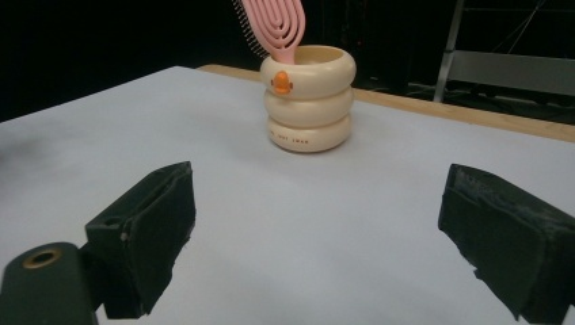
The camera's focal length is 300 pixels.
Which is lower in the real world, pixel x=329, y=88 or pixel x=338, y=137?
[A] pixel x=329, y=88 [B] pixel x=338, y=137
B
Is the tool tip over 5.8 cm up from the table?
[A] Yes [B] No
A
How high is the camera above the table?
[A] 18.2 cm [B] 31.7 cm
A
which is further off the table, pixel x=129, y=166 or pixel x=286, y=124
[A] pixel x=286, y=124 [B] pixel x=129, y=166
A
